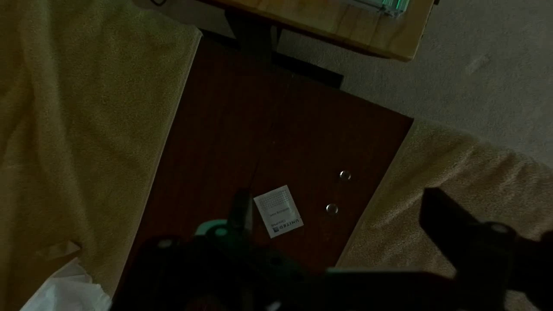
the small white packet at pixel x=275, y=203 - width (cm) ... 6.2
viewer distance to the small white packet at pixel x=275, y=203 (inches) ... 22.0
